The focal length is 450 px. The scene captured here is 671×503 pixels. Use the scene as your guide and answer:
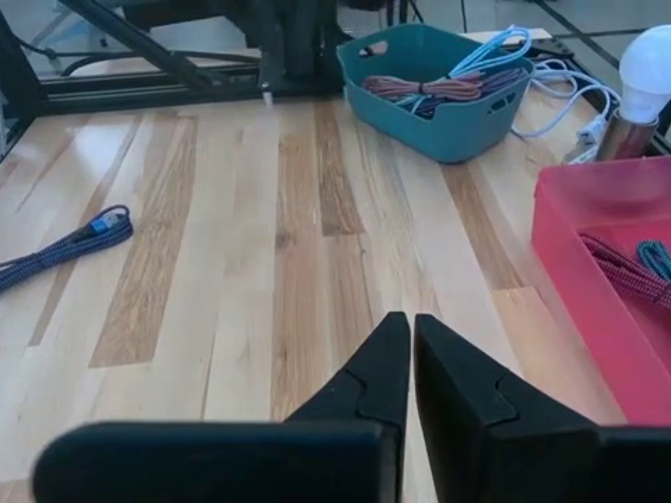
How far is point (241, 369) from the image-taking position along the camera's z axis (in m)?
0.332

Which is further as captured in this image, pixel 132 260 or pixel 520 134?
pixel 520 134

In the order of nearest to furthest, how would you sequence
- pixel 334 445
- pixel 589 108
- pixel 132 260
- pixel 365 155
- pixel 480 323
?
pixel 334 445
pixel 480 323
pixel 132 260
pixel 365 155
pixel 589 108

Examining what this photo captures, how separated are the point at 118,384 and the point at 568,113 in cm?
56.3

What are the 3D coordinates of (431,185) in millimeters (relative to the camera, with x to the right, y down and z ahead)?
(100, -69, 469)

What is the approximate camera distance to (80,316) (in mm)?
379

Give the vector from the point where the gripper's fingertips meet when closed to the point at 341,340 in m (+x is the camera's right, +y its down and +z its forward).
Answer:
(-0.013, 0.048, 0.236)

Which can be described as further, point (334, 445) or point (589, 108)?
point (589, 108)

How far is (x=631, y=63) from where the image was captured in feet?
1.204

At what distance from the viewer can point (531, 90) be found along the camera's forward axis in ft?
1.971

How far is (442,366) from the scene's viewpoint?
0.251ft

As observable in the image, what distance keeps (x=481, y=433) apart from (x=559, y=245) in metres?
0.319

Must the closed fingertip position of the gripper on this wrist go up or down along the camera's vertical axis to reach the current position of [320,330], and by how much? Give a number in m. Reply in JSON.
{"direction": "down", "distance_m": 0.041}

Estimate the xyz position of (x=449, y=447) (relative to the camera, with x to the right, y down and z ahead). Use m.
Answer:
(0.019, 0.032, 0.073)

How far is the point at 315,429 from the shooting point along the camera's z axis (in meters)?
0.036

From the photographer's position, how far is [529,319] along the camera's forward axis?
34.2 cm

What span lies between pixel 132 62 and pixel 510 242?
2.050ft

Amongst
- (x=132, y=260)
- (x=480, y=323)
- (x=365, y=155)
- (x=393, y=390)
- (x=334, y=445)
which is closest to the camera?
(x=334, y=445)

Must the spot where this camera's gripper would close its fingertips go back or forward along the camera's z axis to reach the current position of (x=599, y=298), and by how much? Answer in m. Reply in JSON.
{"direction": "forward", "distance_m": 0.182}

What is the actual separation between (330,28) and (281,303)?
0.404 meters

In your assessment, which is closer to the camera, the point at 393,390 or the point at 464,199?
the point at 393,390

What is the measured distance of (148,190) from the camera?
49.6cm

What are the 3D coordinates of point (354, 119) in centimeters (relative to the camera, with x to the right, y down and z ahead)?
(2.5, -16.6, 57.5)

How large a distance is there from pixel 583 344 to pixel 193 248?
13.25 inches

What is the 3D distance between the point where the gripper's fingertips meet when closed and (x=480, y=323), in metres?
0.256

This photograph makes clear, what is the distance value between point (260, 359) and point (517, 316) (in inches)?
7.81

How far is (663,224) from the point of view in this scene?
39.9 centimetres
